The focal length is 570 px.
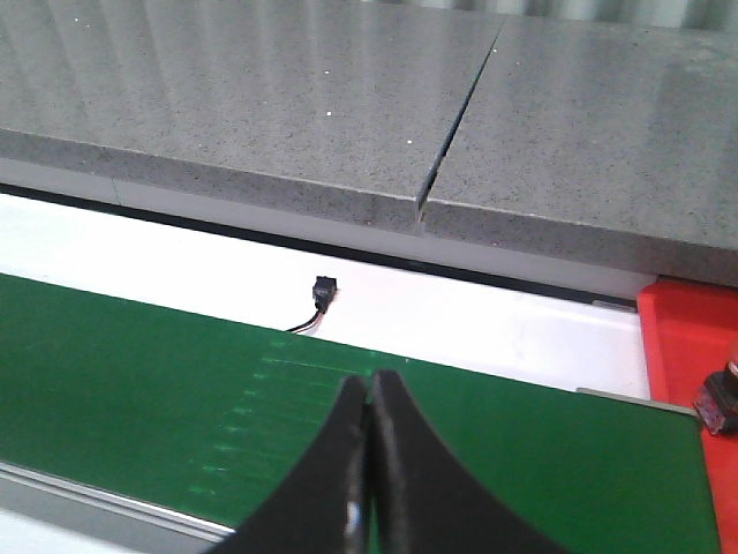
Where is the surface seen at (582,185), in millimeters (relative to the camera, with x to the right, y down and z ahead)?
(208, -75, 545)

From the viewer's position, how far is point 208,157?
58.6 centimetres

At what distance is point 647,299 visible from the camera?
515 mm

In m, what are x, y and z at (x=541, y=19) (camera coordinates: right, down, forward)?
(0.295, -0.410, 0.960)

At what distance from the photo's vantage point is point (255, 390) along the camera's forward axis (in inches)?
15.30

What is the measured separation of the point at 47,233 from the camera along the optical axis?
25.47 inches

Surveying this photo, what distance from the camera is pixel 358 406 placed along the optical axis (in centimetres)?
9.8

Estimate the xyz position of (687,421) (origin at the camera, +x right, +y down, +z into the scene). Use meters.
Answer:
(0.207, 0.101, 0.368)

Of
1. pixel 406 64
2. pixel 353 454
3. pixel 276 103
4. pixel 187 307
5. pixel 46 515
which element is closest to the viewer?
pixel 353 454

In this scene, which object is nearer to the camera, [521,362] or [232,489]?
[232,489]

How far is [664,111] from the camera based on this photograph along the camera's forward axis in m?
0.674

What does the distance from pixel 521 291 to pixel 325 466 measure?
1.695 feet

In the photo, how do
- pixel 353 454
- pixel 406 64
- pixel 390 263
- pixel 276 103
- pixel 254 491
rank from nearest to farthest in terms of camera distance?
pixel 353 454, pixel 254 491, pixel 390 263, pixel 276 103, pixel 406 64

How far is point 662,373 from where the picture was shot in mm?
447

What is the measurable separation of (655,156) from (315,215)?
354 millimetres

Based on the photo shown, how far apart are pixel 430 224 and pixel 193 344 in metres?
0.245

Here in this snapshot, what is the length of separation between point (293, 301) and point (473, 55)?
1.571ft

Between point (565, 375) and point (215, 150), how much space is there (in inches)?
16.02

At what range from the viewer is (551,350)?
1.669 ft

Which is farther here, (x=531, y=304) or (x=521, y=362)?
(x=531, y=304)

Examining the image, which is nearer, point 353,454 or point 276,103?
point 353,454

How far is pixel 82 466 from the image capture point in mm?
345

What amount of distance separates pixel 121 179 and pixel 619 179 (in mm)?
520
